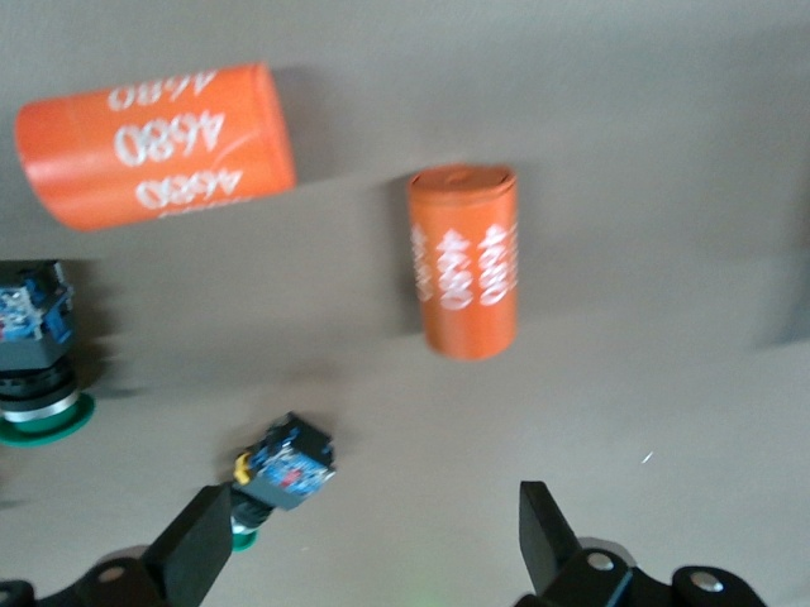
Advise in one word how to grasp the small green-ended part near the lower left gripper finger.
Gently

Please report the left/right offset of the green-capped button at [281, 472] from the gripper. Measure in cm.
Left by 5.7cm

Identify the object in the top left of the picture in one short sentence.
It is an orange cylinder with white 4680 markings.

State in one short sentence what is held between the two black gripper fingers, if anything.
Nothing is held between the gripper fingers.

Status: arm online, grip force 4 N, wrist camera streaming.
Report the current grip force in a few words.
4 N

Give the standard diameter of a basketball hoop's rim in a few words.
About 46 cm (18 inches)

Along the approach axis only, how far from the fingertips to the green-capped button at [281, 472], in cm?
9.2cm

